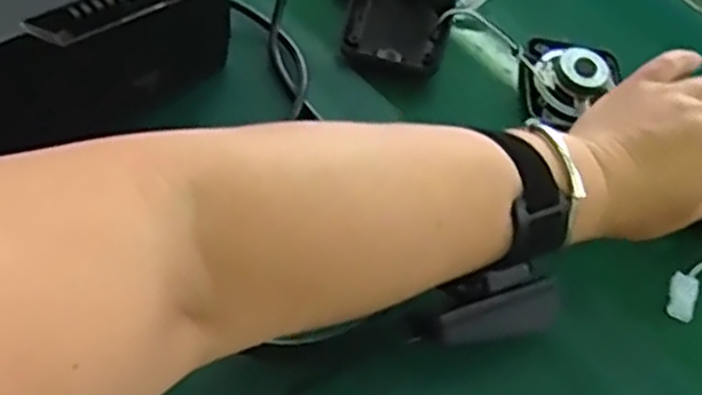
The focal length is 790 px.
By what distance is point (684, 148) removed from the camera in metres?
0.376

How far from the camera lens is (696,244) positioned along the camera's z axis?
425mm

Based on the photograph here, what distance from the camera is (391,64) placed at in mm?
499

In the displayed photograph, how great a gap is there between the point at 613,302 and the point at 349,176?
0.209m

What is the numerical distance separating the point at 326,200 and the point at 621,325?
0.728ft

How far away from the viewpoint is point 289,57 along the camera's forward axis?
480 millimetres

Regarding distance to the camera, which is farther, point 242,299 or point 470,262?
point 470,262

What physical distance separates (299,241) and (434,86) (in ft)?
0.862

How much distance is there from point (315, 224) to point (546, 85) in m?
0.281

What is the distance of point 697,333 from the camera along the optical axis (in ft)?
1.350

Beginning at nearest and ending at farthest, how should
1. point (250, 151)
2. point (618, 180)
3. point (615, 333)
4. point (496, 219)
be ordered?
point (250, 151) → point (496, 219) → point (618, 180) → point (615, 333)

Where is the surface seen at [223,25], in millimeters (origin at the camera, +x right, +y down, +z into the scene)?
(-73, -100, 458)

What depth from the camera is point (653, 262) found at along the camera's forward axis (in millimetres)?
421

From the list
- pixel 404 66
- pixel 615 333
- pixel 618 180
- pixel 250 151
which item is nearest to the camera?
pixel 250 151

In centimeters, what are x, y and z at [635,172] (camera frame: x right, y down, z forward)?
(13.4, -1.2, 36.6)

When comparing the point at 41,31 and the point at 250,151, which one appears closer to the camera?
the point at 250,151

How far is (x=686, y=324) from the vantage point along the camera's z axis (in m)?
0.412

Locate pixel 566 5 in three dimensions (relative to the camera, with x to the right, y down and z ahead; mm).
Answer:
(172, -154, 620)

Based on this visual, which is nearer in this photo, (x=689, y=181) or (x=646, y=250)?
(x=689, y=181)

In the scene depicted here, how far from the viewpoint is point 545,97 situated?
1.616ft

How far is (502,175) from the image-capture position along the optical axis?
13.07 inches

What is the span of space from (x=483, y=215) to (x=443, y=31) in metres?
0.219

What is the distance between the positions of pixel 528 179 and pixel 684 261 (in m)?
0.139
